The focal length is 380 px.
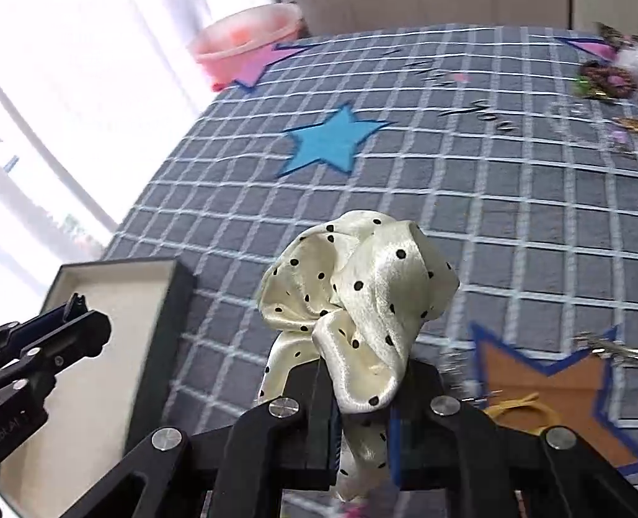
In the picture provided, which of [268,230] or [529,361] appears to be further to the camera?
[268,230]

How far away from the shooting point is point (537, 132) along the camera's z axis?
312mm

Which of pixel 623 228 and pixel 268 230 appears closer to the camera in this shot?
pixel 623 228

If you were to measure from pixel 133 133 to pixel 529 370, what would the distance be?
101.5cm

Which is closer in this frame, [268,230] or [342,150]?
[268,230]

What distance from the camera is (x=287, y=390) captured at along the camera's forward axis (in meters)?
0.091

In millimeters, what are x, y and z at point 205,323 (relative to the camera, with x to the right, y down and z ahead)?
(-98, 56, 315)

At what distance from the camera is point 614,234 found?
229 millimetres

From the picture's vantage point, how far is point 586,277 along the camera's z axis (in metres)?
0.222

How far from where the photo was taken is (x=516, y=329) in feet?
0.737

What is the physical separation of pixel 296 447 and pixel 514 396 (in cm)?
18.6

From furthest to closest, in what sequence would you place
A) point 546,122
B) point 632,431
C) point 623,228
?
1. point 546,122
2. point 623,228
3. point 632,431

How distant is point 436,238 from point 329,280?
0.621 feet

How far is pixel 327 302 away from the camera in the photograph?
12.0 cm

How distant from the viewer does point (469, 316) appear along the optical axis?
0.242 m

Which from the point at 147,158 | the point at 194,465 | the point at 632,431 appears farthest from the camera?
the point at 147,158

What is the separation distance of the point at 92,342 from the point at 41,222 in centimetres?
65.5

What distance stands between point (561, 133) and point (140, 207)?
1.620ft

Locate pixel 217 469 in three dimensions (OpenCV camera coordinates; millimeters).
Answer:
(-21, 42, 66)

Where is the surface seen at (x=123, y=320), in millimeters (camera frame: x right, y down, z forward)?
(-198, 63, 346)

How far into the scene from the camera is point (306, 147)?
1.337 ft

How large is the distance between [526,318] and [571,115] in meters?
0.238

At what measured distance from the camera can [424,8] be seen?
121.1cm
